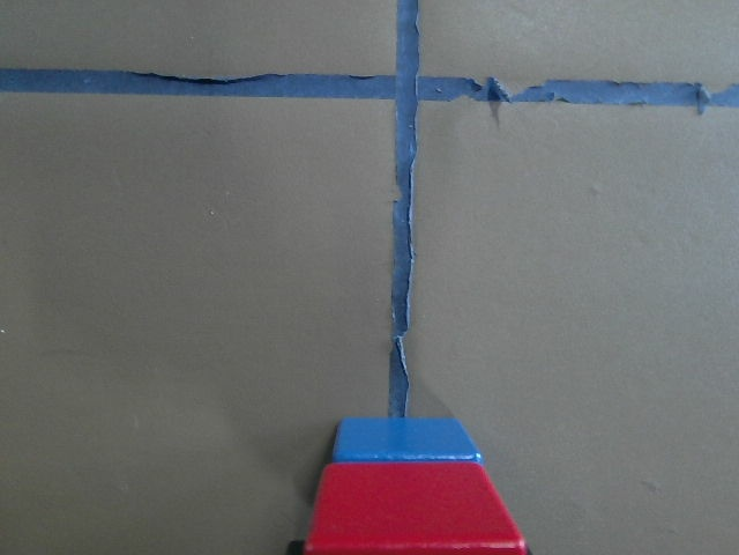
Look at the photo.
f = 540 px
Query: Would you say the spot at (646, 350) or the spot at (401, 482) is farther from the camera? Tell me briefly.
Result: The more distant is the spot at (646, 350).
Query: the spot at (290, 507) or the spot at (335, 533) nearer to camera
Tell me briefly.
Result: The spot at (335, 533) is closer to the camera.
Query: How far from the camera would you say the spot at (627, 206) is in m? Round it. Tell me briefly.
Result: It's 0.23 m away.
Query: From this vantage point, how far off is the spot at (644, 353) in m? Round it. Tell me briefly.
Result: The depth is 0.23 m.
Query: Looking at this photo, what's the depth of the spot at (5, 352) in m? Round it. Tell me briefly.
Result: 0.23 m.
